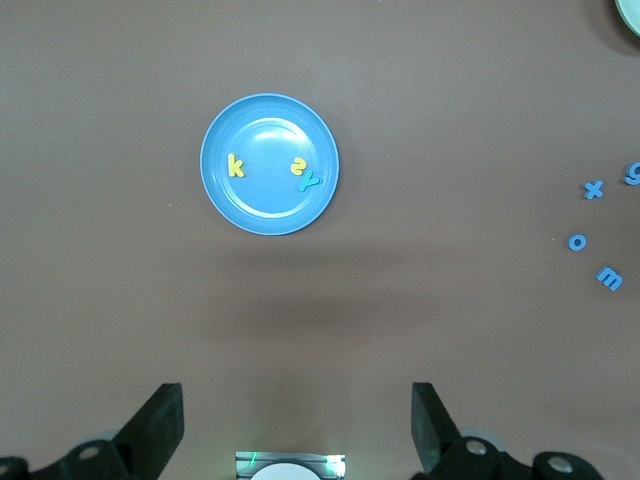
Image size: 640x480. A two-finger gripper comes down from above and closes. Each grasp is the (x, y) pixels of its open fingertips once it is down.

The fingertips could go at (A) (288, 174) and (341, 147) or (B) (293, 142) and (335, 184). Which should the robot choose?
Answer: A

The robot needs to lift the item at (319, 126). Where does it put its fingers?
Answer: [[287, 166], [341, 167]]

